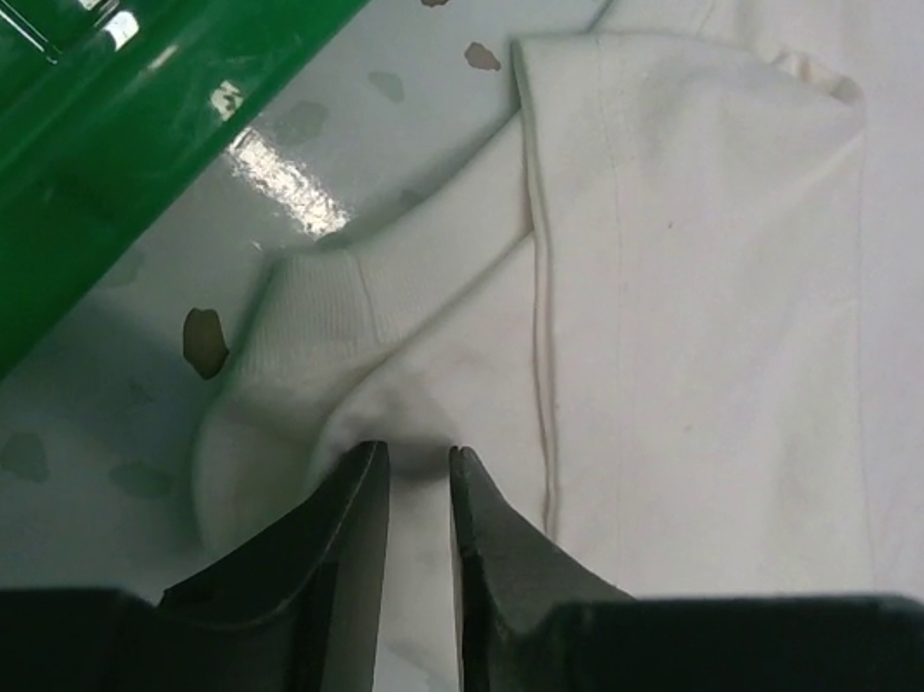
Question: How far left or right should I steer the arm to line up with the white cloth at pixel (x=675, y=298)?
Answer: Estimate: 6.8 cm to the right.

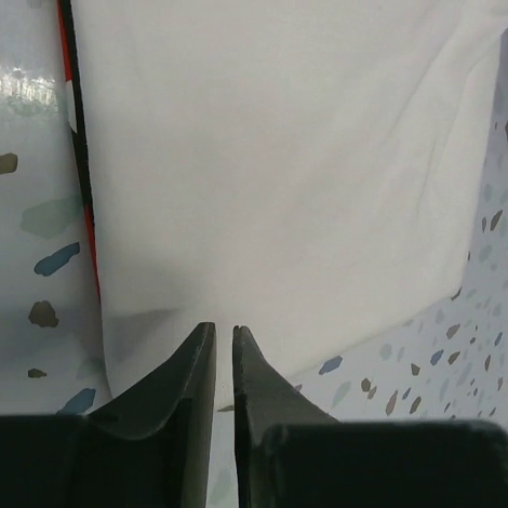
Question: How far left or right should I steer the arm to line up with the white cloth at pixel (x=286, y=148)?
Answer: Estimate: 2.5 cm to the right.

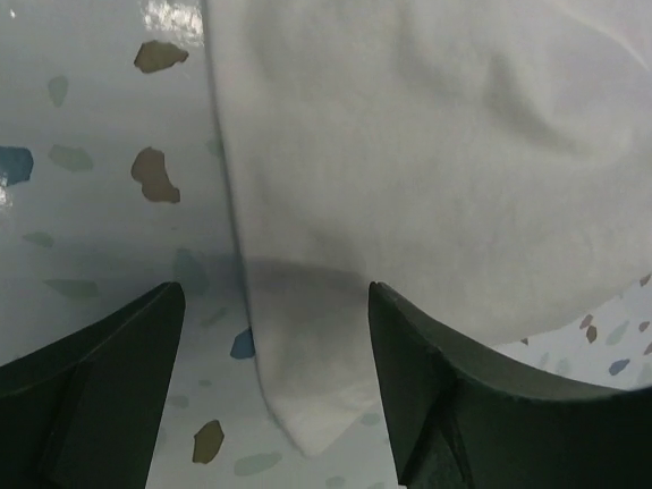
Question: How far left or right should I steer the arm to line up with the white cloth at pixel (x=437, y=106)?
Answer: Estimate: 6.3 cm to the right.

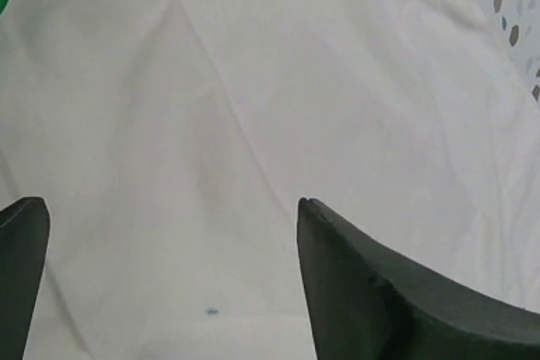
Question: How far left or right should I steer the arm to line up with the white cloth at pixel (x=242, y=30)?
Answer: Estimate: 3.3 cm to the right.

